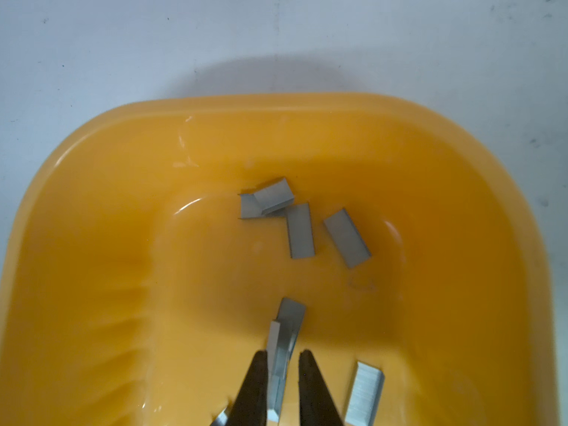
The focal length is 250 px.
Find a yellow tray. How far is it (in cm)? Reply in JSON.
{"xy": [81, 155], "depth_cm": 8.9}
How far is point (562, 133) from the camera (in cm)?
12.0
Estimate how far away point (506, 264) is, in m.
0.067
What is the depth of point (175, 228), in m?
0.141
